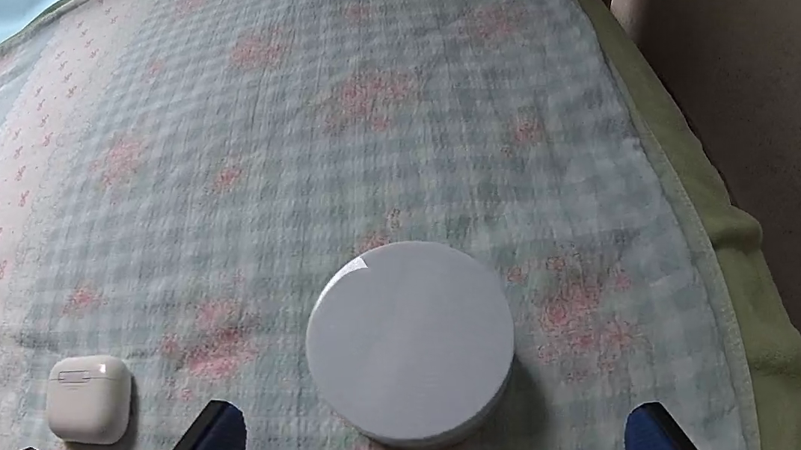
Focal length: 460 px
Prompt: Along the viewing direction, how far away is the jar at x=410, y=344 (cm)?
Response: 14.2 centimeters

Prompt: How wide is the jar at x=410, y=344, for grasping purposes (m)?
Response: 0.068 meters

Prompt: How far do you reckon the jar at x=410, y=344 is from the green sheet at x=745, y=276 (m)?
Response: 0.173 meters

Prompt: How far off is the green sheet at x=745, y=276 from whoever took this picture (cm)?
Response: 19.0 centimeters

